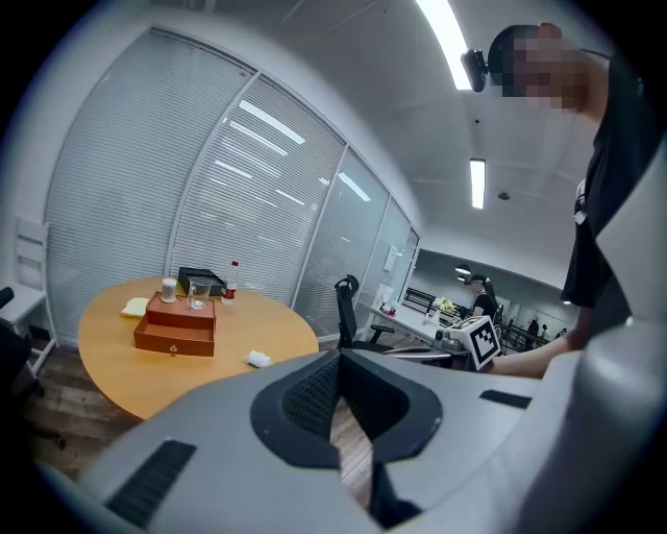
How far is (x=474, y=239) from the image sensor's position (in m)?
2.970

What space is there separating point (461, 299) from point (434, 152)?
12.489ft

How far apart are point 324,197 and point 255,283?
1.038 m

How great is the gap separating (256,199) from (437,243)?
3958mm

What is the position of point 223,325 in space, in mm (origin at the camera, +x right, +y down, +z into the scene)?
(-454, 234, 536)

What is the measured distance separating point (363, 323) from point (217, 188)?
9.059 ft

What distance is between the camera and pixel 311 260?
5.180 feet

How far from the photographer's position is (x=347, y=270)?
79.92 inches

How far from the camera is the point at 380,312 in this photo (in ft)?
5.390

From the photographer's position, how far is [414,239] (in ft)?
11.577

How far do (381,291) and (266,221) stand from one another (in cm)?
137.3

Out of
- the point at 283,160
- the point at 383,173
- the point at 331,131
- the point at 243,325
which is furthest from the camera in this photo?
the point at 383,173

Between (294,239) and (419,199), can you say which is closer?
(294,239)

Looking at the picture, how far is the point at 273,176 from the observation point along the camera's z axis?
3.630 feet

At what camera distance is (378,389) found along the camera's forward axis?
0.070 metres

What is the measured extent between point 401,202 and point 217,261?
2.836m

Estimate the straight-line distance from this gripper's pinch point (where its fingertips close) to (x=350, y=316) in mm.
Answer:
1222

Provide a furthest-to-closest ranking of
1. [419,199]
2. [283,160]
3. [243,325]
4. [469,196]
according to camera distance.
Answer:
[419,199] > [469,196] > [283,160] > [243,325]

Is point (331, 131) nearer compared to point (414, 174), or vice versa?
point (331, 131)

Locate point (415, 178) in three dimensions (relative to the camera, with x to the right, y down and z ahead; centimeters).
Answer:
(157.3, -177.4, 267.7)

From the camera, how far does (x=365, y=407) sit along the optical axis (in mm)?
77

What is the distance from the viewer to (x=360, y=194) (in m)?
1.823

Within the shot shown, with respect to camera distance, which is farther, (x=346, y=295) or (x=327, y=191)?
(x=327, y=191)

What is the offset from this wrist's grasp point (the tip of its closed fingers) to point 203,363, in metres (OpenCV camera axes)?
(-0.382, 0.217, 0.216)

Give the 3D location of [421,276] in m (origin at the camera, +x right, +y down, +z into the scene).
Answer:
(2.610, 0.265, 4.442)

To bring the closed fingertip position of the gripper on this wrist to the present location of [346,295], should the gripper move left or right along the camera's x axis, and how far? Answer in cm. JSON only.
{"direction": "right", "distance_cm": 7.0}

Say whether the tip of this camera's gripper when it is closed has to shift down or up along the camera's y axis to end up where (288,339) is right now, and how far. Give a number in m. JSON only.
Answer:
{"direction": "down", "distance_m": 0.256}
